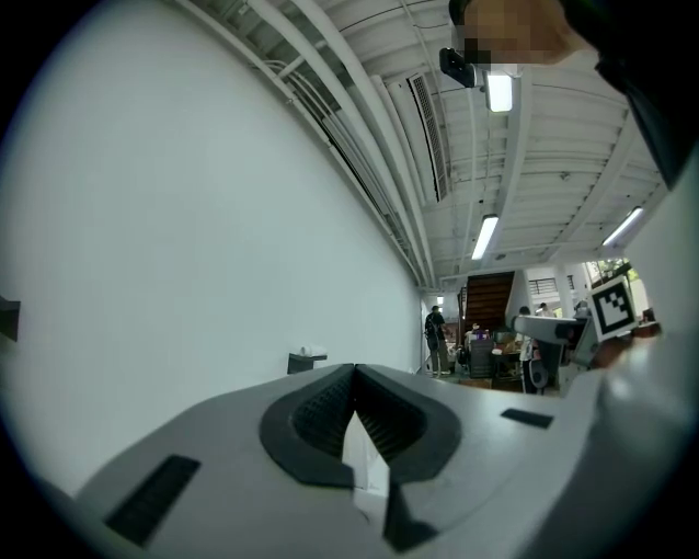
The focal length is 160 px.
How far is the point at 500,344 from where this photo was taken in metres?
3.14

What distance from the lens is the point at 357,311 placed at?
132.3 cm

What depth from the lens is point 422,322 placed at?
4.67 meters

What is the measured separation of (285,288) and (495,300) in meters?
5.30

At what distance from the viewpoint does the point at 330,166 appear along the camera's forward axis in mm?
1201

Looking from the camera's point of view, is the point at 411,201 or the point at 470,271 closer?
the point at 411,201

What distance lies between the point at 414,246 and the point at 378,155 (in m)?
1.58

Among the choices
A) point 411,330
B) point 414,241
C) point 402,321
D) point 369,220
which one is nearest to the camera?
point 369,220

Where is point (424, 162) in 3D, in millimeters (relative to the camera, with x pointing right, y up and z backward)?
(700, 1097, -1281)

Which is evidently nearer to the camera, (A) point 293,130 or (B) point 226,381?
(B) point 226,381

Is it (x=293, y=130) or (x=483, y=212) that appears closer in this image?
(x=293, y=130)

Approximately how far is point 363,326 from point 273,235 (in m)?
1.02

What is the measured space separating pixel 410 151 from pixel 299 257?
129.3cm

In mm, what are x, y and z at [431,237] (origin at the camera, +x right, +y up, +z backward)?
(1482, 770, -2776)

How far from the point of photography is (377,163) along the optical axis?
3.956 feet

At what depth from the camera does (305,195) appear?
0.92 metres

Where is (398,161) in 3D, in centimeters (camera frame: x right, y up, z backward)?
(40.4, 98.5, -117.8)

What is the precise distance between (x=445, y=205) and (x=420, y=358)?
3.97 metres

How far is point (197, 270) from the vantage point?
42.3 centimetres

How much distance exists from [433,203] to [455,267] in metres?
2.35

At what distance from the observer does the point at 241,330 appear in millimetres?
529

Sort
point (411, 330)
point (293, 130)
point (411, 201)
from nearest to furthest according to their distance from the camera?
point (293, 130)
point (411, 201)
point (411, 330)

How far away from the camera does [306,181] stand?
93.1 cm
